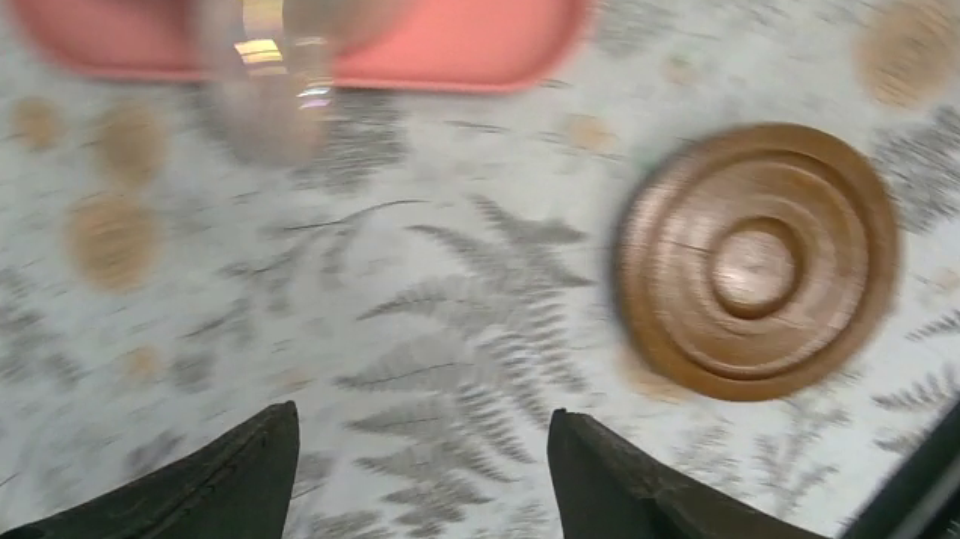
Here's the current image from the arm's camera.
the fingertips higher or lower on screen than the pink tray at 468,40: lower
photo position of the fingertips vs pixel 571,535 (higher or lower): higher
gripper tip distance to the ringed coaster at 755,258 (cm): 18.1
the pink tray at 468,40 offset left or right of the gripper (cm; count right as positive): 1.6
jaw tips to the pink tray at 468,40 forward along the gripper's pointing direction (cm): 16.8
